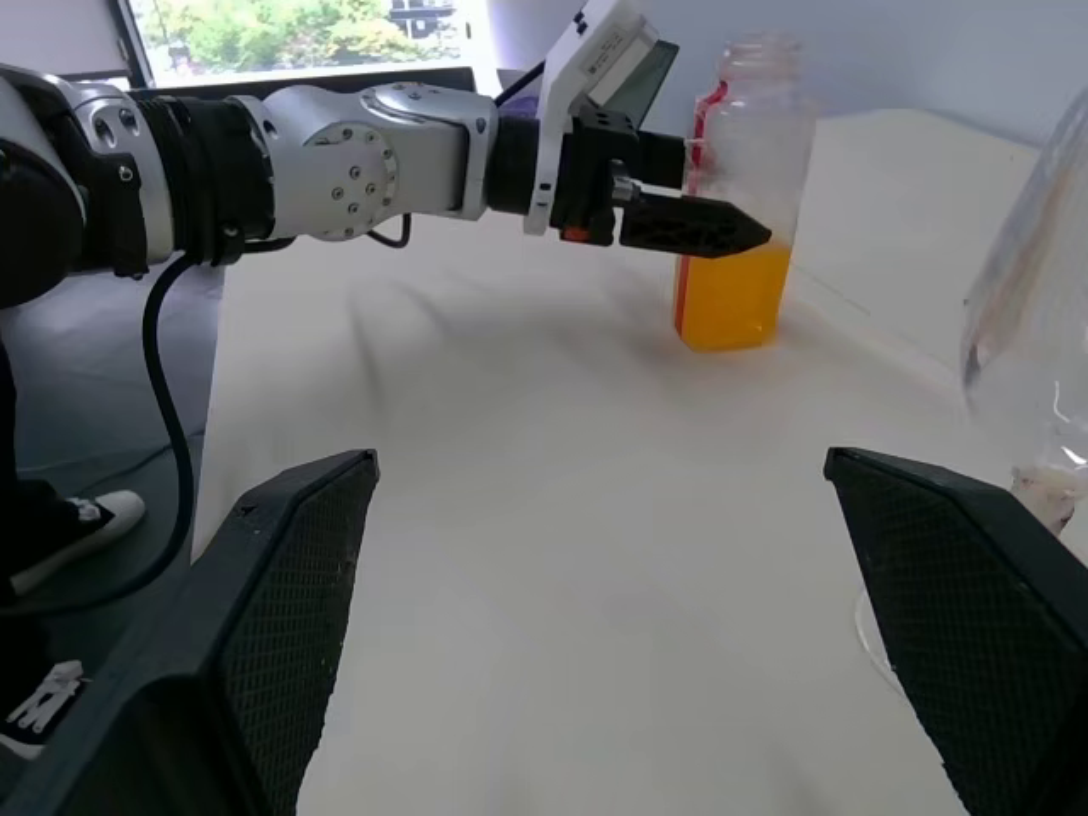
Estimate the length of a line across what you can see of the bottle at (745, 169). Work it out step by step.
Physical size ≈ 16.1 cm
Opposite edges: (712, 351), (770, 35)
Size in the image = √((770 − 712)² + (351 − 35)²) = 321 px
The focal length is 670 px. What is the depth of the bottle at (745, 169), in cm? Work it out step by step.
Distance = focal length × physical size / size in the image = 670 × 16.1 / 321 = 33.6 cm
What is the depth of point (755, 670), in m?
0.224
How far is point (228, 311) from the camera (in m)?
0.451
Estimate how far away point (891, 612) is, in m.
0.088
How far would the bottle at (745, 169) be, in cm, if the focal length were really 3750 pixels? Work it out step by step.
Distance = focal length × physical size / size in the image = 3750 × 16.1 / 321 = 188.1 cm
